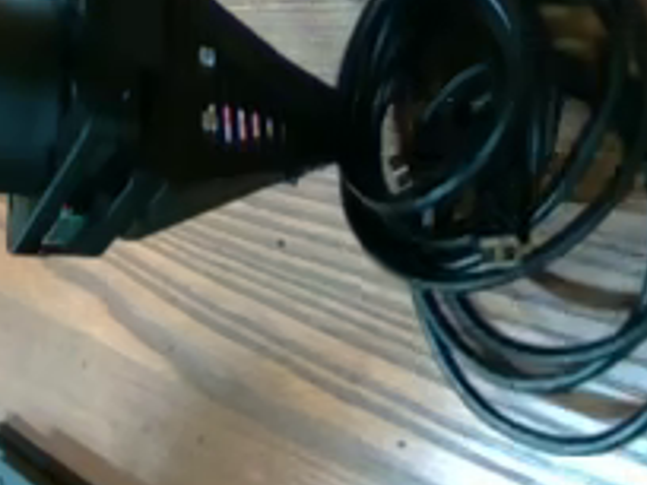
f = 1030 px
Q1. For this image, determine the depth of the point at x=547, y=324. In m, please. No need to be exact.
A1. 0.32 meters

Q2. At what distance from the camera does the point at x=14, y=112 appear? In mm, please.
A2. 253 millimeters

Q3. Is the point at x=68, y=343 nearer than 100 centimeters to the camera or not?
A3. Yes

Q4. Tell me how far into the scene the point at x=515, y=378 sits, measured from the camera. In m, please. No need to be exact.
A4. 0.32 meters

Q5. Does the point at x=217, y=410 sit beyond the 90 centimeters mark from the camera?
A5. No

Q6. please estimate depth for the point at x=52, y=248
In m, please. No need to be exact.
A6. 0.31 meters

